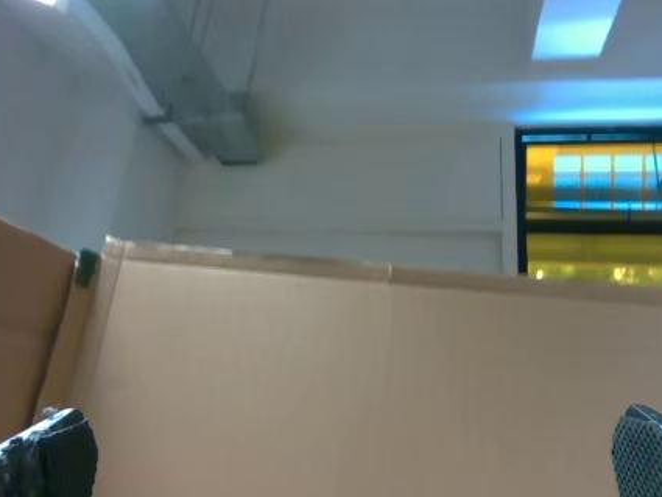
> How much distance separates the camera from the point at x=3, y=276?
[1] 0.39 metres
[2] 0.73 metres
2
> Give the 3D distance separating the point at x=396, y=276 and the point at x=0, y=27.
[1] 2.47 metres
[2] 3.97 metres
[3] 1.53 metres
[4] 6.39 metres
1
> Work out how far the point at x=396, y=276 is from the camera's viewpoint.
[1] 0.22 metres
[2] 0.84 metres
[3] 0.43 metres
2
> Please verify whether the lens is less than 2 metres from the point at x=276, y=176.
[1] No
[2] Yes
1
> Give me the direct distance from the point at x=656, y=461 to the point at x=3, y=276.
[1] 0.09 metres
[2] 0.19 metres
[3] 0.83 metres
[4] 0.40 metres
3
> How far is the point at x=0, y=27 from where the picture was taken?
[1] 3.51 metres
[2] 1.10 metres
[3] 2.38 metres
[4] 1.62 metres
3
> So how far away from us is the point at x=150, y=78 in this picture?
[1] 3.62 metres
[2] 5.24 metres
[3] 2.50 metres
3
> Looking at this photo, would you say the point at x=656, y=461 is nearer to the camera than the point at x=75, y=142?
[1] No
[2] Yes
2
